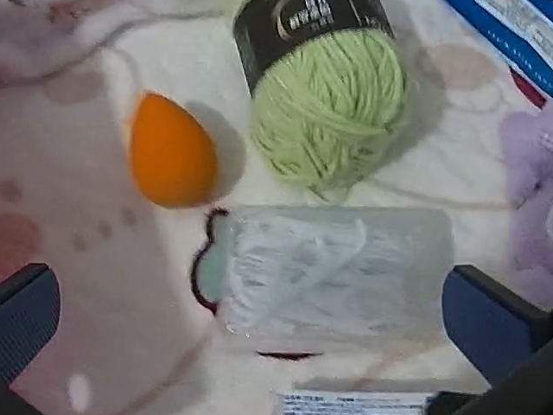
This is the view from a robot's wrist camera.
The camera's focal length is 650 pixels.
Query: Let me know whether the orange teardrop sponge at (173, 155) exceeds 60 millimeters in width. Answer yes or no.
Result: No.
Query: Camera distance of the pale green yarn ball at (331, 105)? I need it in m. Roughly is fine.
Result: Roughly 0.25 meters.
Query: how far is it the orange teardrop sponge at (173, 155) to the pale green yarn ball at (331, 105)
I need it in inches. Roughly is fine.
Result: Estimated: 3 inches.
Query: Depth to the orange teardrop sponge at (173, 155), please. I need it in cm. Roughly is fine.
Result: The camera is 27 centimeters from the orange teardrop sponge at (173, 155).
